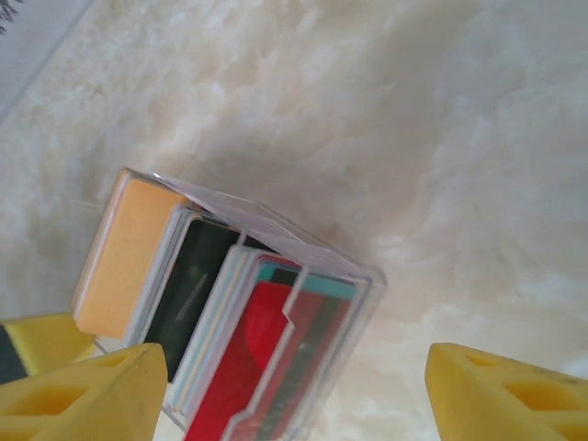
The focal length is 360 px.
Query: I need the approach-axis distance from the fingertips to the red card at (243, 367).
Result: About 3.9 cm
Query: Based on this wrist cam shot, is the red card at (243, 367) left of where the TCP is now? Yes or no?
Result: Yes
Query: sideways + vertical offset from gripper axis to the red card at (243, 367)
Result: Left by 2.1 cm and down by 4.4 cm
